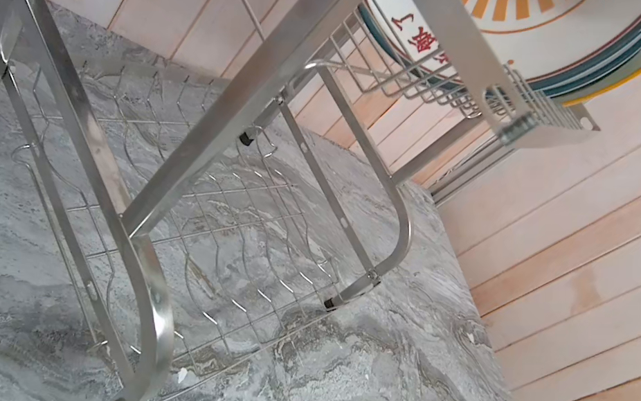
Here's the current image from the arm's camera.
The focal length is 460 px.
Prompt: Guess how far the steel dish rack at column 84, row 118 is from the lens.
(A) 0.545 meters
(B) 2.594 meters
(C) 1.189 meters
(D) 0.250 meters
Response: (D) 0.250 meters

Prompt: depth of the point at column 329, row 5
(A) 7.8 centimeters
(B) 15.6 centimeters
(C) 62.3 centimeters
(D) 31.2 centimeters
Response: (B) 15.6 centimeters

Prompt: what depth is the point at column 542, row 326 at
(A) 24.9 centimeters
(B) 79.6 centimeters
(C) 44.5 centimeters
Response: (B) 79.6 centimeters

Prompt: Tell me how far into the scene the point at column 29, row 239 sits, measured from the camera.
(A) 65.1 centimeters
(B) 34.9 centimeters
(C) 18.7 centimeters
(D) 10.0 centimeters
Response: (B) 34.9 centimeters

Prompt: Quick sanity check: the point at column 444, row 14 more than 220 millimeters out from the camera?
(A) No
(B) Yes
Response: (A) No

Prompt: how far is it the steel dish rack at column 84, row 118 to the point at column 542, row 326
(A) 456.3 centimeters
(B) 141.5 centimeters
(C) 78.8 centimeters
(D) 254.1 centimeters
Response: (C) 78.8 centimeters

